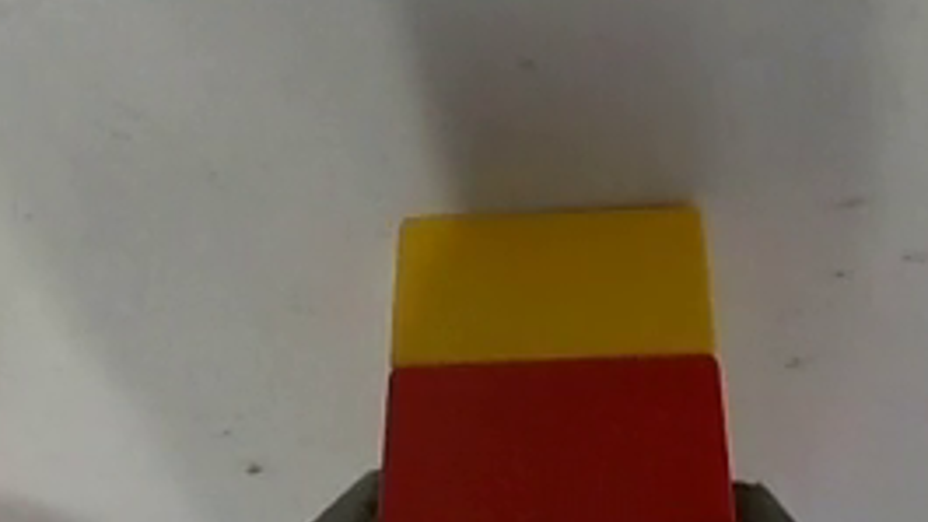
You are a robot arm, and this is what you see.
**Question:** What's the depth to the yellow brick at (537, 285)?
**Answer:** roughly 136 mm

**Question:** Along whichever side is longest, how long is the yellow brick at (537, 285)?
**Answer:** roughly 31 mm

